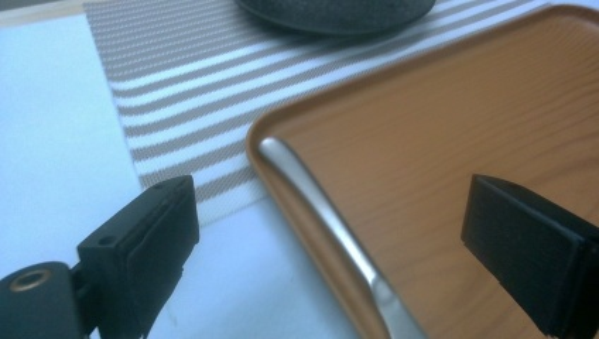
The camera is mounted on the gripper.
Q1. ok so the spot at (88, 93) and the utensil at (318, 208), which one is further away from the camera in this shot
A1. spot at (88, 93)

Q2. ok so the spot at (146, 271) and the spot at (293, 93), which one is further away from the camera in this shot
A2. spot at (293, 93)

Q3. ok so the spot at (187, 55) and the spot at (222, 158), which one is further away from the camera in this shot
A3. spot at (187, 55)

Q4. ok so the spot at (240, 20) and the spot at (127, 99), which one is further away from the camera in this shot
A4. spot at (240, 20)

